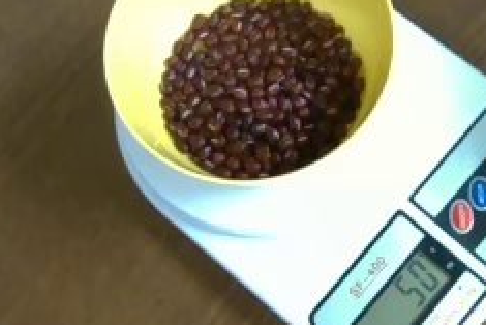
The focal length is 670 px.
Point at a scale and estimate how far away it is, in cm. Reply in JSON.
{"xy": [385, 253], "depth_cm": 31.1}
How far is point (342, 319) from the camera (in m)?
0.307
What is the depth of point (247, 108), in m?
0.304
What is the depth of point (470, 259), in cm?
31.2
